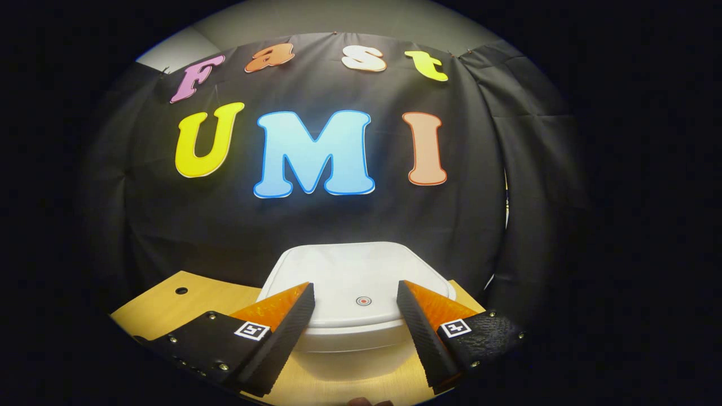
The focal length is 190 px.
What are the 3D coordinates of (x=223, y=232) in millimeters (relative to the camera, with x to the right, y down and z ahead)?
(-441, 93, 454)

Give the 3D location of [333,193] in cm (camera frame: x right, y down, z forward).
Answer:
(-7.3, -4.4, 50.4)

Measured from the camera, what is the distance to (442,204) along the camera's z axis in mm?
580

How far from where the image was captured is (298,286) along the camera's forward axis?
0.136 metres

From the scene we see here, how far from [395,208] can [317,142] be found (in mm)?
323

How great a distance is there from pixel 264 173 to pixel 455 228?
67.6 cm

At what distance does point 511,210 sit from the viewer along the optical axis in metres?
0.541

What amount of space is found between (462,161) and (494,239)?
40.7 centimetres

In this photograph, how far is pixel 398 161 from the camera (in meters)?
0.534

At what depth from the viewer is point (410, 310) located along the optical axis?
105 millimetres

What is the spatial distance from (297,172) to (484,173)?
2.224ft

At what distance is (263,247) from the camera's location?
0.487 m

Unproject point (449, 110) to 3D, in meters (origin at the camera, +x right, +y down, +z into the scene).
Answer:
(0.356, -0.433, 0.543)

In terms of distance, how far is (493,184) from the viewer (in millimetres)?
581

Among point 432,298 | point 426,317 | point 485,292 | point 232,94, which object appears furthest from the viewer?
point 485,292

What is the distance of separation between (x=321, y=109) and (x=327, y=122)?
0.060 metres

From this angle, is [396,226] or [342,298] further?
[396,226]

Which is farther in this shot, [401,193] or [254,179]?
[401,193]

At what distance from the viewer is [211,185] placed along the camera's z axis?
42.6 cm

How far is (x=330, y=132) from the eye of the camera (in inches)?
18.80

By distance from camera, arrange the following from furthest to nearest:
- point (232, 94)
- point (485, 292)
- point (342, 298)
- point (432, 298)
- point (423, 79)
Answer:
point (485, 292)
point (423, 79)
point (232, 94)
point (342, 298)
point (432, 298)

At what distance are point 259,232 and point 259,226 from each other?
0.067 ft

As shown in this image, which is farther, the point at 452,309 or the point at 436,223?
the point at 436,223
